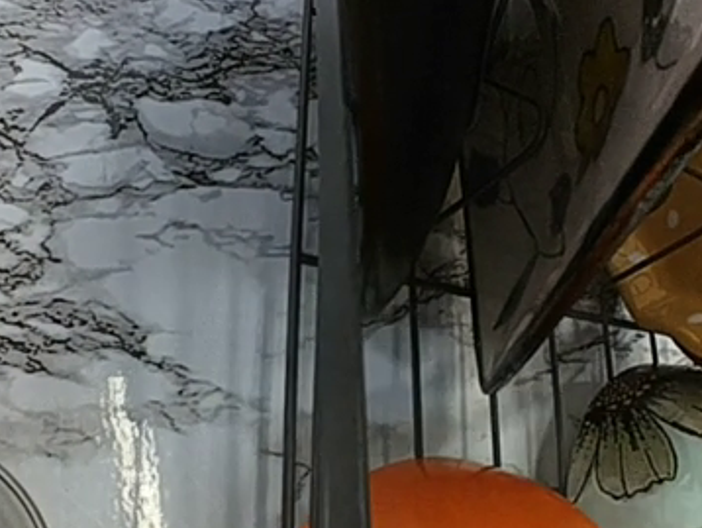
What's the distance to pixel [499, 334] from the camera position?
0.162 metres
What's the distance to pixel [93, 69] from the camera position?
0.206 metres
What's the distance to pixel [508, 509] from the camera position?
0.146 metres
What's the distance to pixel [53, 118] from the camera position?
0.195 metres
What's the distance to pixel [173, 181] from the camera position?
0.206 metres
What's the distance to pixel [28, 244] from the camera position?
0.179 metres
